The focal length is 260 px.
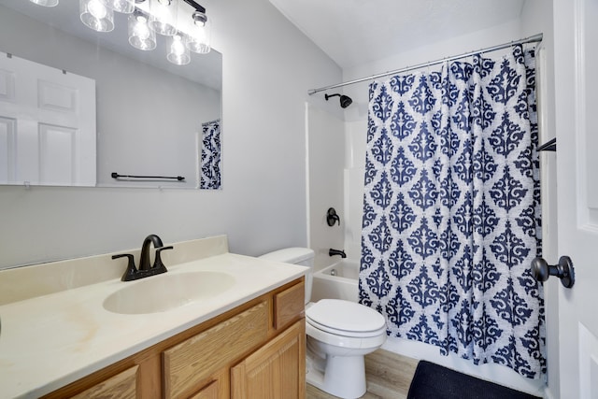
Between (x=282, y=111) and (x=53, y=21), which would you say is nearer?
(x=53, y=21)

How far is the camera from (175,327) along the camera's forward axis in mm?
606

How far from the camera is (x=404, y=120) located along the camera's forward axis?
175 centimetres

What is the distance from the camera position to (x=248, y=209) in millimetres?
1553

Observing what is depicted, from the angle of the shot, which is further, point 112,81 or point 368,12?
point 368,12

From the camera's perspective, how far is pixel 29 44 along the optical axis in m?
0.82

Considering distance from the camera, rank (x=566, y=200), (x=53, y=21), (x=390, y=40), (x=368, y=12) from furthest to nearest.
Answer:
(x=390, y=40)
(x=368, y=12)
(x=53, y=21)
(x=566, y=200)

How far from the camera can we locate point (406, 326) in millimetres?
1750

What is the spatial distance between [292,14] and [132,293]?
2001 mm

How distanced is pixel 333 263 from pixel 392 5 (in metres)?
2.06

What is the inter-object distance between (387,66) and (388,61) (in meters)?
0.05

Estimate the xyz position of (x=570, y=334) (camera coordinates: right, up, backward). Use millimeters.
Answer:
(576, -285, -542)

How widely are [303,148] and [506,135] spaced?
130 cm

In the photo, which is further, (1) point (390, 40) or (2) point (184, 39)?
(1) point (390, 40)

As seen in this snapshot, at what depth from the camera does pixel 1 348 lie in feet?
1.69

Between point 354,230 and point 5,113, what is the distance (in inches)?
94.9

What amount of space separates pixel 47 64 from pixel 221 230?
92 centimetres

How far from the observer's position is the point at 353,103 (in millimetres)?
2615

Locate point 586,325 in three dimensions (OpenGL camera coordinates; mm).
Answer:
(538, -236, -478)

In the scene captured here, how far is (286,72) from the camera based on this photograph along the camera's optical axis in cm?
188

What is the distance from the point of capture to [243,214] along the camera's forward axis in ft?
4.99

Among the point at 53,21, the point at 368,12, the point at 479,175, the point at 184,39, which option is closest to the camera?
the point at 53,21

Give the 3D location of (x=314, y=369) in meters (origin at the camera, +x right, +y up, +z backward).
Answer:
(0.10, -1.08, -1.62)
